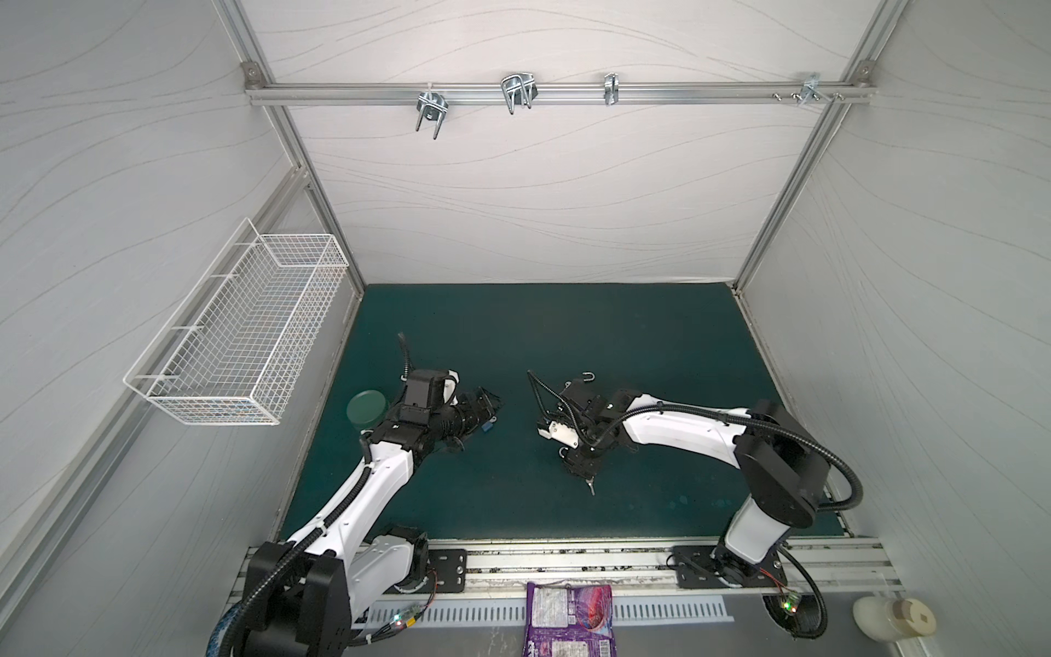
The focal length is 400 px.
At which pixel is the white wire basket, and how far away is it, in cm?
(237, 350), 69.6 cm
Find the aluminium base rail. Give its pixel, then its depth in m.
(503, 565), 0.765 m
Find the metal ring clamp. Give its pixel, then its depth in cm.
(611, 94), 79.9 cm
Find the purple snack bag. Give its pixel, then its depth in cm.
(561, 620), 68.6 cm
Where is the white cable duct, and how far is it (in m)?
(384, 617), 0.707 m
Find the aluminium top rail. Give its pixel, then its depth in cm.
(257, 94), 78.2 cm
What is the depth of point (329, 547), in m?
0.43
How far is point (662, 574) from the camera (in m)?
0.76
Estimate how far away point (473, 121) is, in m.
0.88
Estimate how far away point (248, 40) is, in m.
0.75
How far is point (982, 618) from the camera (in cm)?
61.3
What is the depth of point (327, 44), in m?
0.78
